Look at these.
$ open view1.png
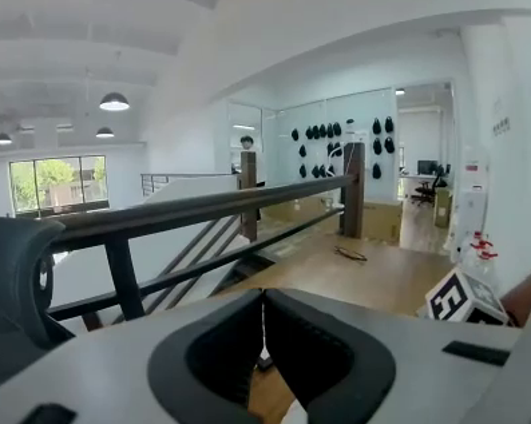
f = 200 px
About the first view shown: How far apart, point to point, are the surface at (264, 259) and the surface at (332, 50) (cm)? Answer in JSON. {"estimate_cm": 226}
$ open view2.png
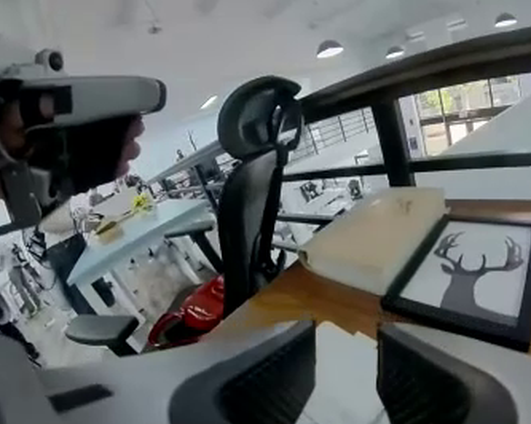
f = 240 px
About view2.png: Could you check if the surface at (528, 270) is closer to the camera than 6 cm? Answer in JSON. {"estimate": false}
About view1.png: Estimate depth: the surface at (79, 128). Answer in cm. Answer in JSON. {"estimate_cm": 381}
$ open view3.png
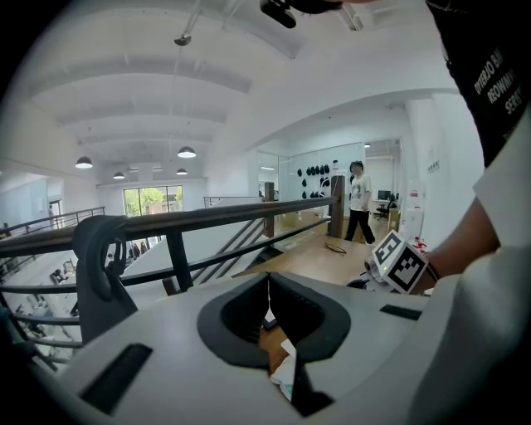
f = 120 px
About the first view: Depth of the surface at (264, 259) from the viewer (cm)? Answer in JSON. {"estimate_cm": 231}
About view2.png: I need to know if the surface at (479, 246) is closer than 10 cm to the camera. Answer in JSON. {"estimate": false}
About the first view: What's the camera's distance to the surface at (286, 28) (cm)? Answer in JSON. {"estimate_cm": 153}
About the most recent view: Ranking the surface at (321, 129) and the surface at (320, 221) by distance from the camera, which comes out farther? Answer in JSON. {"estimate": "surface at (321, 129)"}
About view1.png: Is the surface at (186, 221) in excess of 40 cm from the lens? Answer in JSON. {"estimate": true}
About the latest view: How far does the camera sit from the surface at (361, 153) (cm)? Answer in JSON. {"estimate_cm": 247}
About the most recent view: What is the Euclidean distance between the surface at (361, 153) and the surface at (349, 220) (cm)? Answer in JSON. {"estimate_cm": 169}
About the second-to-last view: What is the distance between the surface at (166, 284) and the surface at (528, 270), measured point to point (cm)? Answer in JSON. {"estimate_cm": 288}
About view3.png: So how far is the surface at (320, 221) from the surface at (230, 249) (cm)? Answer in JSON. {"estimate_cm": 157}
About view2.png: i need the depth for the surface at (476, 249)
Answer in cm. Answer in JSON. {"estimate_cm": 21}
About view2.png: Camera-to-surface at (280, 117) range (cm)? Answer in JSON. {"estimate_cm": 51}
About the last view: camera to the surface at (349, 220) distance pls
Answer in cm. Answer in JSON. {"estimate_cm": 246}
